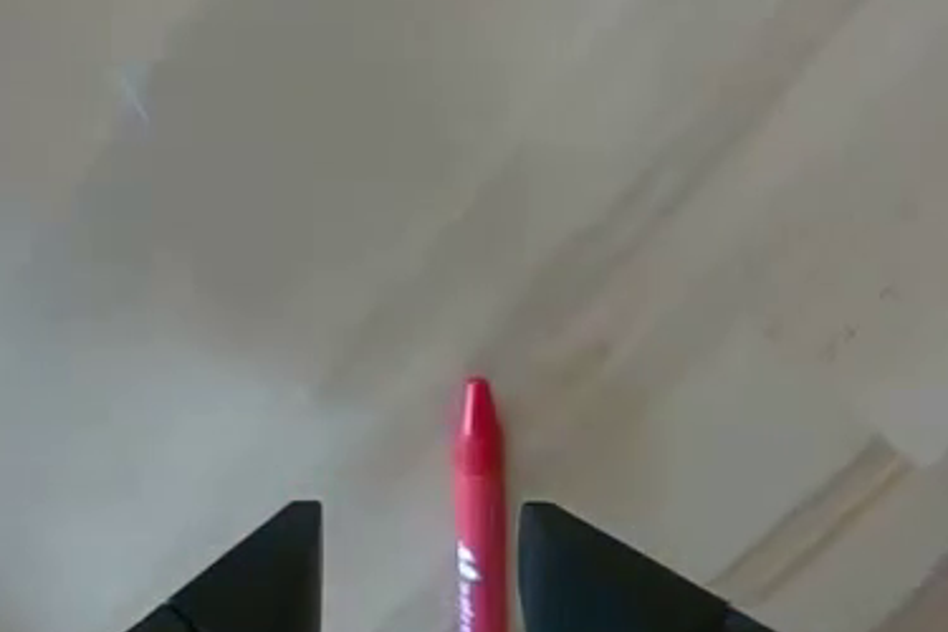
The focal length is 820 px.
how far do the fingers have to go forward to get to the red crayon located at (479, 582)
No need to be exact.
27 mm
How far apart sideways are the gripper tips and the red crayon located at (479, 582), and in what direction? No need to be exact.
11 mm to the right
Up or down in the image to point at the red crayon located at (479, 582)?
down
